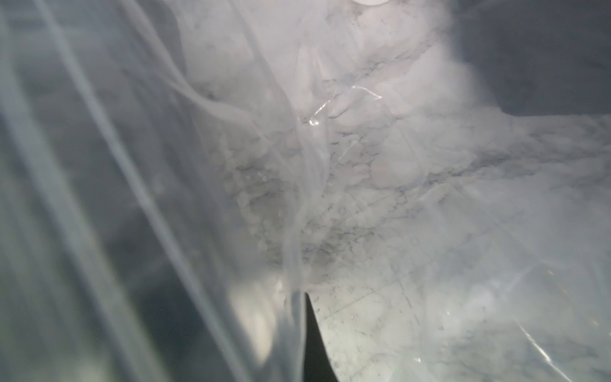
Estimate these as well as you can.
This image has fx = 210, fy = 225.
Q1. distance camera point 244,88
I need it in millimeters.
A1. It's roughly 186 millimeters from the lens.

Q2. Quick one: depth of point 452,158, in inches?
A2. Estimated at 6.2 inches.

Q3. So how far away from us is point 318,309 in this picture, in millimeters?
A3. Approximately 154 millimeters.

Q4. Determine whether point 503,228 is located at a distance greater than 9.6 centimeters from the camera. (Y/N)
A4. Y

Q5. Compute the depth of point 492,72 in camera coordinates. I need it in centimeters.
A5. Roughly 16.3 centimeters.

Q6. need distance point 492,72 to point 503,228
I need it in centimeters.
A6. It's about 10.9 centimeters.

